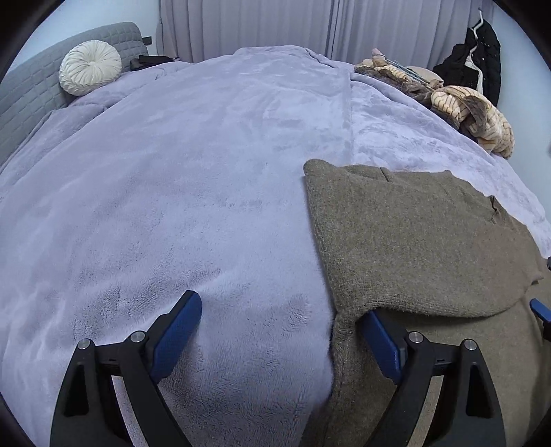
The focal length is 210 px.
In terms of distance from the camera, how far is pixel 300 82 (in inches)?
16.60

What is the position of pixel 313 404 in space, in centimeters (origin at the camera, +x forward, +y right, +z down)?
(9.0, 2.1, 9.5)

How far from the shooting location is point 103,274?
0.380 ft

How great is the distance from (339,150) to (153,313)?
0.823 ft

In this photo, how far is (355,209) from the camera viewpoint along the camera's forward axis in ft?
0.489

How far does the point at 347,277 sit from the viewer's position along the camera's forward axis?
11.7 centimetres

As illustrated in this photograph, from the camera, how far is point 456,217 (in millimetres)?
155

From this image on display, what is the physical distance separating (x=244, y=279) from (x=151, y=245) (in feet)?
0.250

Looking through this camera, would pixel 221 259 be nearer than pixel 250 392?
No

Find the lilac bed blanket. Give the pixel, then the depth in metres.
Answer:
(206, 171), 0.191 metres

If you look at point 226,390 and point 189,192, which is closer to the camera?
point 226,390

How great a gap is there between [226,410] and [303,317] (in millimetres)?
70

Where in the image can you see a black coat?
(478, 55)

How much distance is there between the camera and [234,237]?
0.156 metres

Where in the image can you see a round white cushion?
(90, 71)

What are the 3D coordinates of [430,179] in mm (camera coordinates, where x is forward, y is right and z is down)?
(199, 183, -66)

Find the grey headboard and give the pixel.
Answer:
[27, 89]

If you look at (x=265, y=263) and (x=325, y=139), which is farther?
(x=325, y=139)

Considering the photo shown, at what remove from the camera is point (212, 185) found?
18.3 cm

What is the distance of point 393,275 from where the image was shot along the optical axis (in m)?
0.114

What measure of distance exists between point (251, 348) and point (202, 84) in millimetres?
513

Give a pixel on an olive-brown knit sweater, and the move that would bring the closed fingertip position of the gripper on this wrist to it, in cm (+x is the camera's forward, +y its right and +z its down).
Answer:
(423, 240), offset (0.5, 11.3, -3.0)
